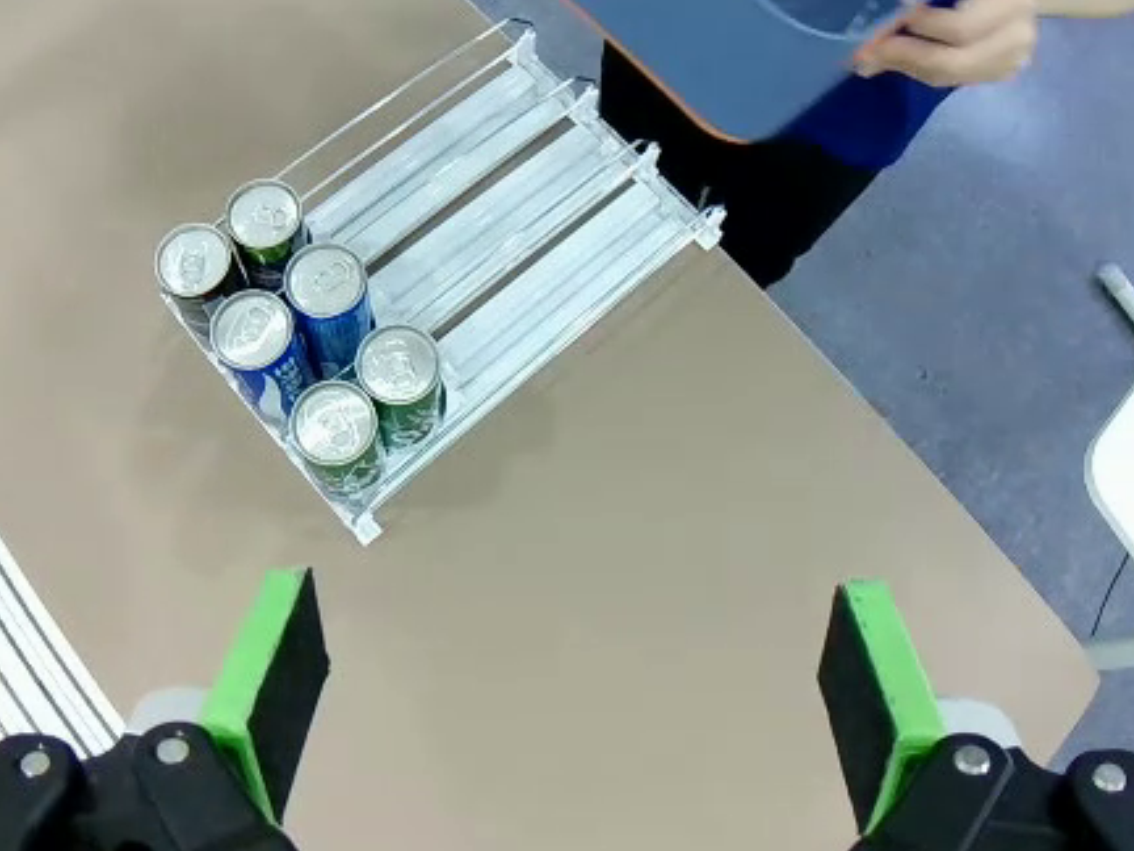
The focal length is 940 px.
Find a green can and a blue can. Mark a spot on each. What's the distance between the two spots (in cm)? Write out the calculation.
Green can: pixel (397, 363), depth ≈ 56.0 cm
Blue can: pixel (324, 279), depth ≈ 50.5 cm
Gap across the image ≈ 5.7 cm
Depth gap = 56.0 - 50.5 = 5.5 cm
Total distance = √(gap across the image² + depth gap²) = √(5.7² + 5.5²) = 7.9 cm
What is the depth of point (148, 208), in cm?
72.6
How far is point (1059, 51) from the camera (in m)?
2.133
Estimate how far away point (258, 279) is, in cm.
63.7
